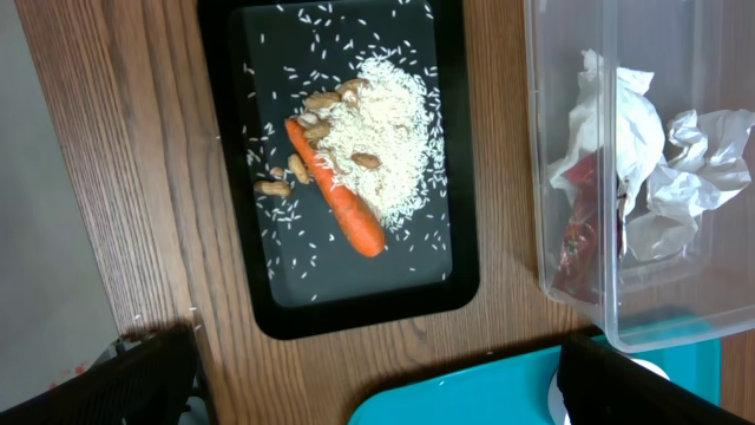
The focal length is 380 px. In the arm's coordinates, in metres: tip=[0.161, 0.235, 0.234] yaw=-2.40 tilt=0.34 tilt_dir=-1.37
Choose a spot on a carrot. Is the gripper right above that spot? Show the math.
Carrot: pixel (360, 226)
Where the gripper would land: (327, 207)
Error right in the picture ≈ 0.025 m
Error up in the picture ≈ -0.012 m
Picture right, in the arm's axes = (cos(yaw), sin(yaw)) = (cos(-2.40), sin(-2.40)) = (-0.737, -0.675)
Picture up, in the arm's axes = (-sin(yaw), cos(yaw)) = (0.675, -0.737)
Move = error right × picture right + error up × picture up = 0.025 × (-0.737, -0.675) + (-0.012) × (0.675, -0.737) = (-0.027, -0.008) m
Goal = tip + move = (0.161, 0.235) + (-0.027, -0.008) = (0.134, 0.227) m
Length of the move = √((-0.027)² + (-0.008)²) = 0.028 m
Lined up (within 0.02 m)? 0.028 ≥ 0.02, so no
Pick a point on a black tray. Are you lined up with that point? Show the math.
Black tray: pixel (358, 291)
Where the gripper would land: (327, 207)
Error right in the picture ≈ 0.026 m
Error up in the picture ≈ -0.077 m
Picture right, in the arm's axes = (cos(yaw), sin(yaw)) = (cos(-2.40), sin(-2.40)) = (-0.737, -0.675)
Picture up, in the arm's axes = (-sin(yaw), cos(yaw)) = (0.675, -0.737)
Move = error right × picture right + error up × picture up = 0.026 × (-0.737, -0.675) + (-0.077) × (0.675, -0.737) = (-0.071, 0.039) m
Goal = tip + move = (0.161, 0.235) + (-0.071, 0.039) = (0.090, 0.274) m
Length of the move = √((-0.071)² + 0.039²) = 0.081 m
Lined up (within 0.02 m)? 0.081 ≥ 0.02, so no
